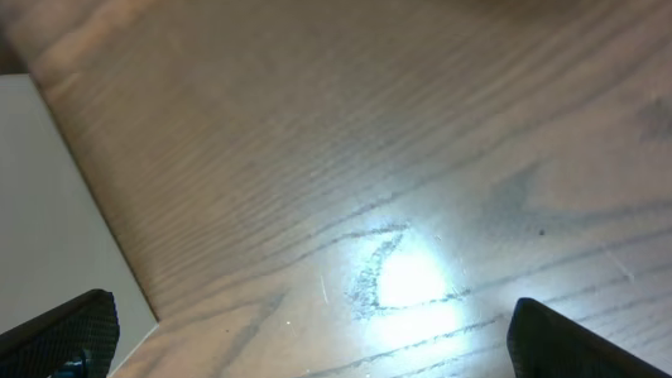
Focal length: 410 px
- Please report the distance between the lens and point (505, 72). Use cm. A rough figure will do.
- 20cm
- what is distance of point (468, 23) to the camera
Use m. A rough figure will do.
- 0.19m
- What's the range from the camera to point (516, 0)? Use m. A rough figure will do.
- 0.19m
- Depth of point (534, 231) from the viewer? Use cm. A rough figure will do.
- 22cm
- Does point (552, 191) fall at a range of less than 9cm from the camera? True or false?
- false
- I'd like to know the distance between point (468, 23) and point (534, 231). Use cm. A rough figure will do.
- 11cm
